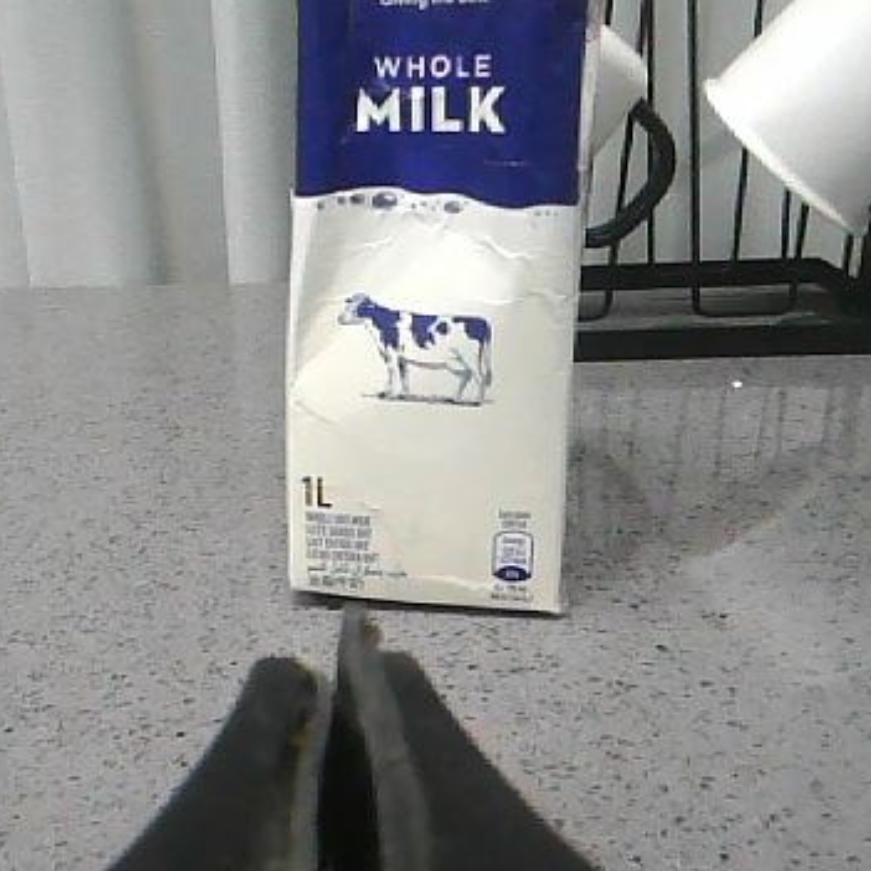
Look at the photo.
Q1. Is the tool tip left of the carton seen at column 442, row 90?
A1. yes

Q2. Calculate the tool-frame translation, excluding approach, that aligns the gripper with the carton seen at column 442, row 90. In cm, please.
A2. It's 3.0cm to the right and 5.3cm up.

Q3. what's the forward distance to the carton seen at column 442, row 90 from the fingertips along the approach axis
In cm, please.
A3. The carton seen at column 442, row 90 is 19.8cm ahead.

